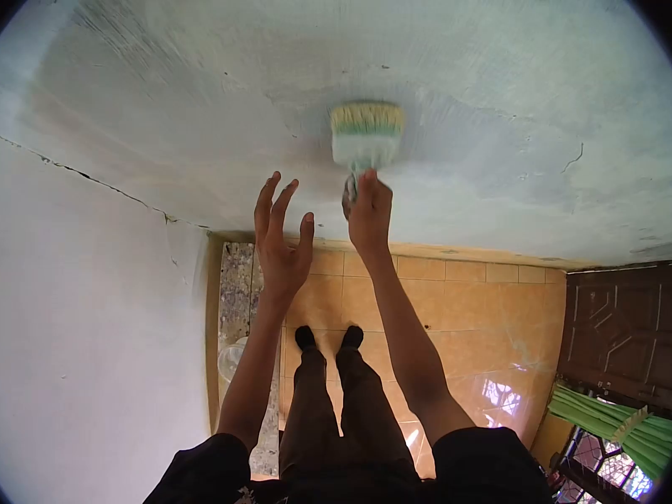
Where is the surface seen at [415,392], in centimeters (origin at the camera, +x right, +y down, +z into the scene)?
(12.6, 21.7, 34.5)

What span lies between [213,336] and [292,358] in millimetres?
548

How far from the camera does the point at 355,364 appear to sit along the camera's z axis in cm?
125.1

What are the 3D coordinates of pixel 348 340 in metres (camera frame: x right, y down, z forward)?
(0.070, 0.480, 1.353)

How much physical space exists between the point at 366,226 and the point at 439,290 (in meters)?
1.246

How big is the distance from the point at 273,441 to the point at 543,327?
5.948 feet

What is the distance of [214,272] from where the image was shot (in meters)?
1.028

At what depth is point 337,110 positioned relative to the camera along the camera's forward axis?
8.81 inches

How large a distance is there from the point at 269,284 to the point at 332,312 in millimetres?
1097

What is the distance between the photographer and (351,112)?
224 mm

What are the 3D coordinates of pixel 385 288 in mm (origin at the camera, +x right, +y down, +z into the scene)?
(69, 50, 356)

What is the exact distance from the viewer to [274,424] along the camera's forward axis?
0.852 metres

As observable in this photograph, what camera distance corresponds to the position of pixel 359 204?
314 millimetres

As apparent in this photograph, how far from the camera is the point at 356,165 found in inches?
11.11

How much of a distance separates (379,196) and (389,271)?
10.3 cm

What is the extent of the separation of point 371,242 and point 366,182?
0.264 feet

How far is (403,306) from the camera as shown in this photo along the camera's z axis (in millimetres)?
358

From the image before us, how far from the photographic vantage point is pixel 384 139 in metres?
0.249
